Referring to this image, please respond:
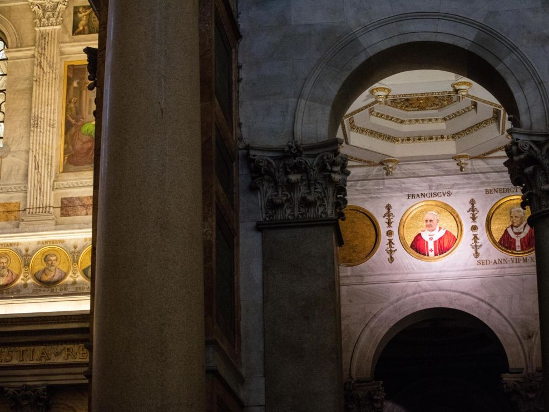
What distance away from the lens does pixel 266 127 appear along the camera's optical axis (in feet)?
40.4

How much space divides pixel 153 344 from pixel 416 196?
14.7 meters

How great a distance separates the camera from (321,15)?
1278cm

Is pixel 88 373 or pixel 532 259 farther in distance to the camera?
pixel 532 259

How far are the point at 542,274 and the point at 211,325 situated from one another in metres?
4.05

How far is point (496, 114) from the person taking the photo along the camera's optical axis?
20.8 m

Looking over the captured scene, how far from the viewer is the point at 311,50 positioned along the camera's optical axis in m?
12.6

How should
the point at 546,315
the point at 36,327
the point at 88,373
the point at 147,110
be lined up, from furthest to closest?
the point at 36,327, the point at 546,315, the point at 88,373, the point at 147,110

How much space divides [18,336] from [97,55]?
9.05 meters

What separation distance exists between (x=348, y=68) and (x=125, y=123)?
5.63m

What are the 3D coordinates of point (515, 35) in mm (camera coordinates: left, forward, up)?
(-2946, 12358, 2078)

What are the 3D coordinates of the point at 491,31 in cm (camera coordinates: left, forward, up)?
(-267, 1242, 214)

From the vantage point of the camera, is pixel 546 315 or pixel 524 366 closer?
pixel 546 315

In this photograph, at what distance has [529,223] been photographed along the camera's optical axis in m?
11.8

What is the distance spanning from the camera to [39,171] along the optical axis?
19.8m

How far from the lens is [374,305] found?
20135 mm

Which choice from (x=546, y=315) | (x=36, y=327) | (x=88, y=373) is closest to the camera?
(x=88, y=373)

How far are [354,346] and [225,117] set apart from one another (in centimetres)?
932

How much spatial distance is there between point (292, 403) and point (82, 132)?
1050 centimetres

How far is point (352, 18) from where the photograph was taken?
41.7ft

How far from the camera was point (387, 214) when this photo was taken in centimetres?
2087

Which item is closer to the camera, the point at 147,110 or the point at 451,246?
the point at 147,110

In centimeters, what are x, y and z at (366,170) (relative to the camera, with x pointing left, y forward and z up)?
(-193, 2110, 74)
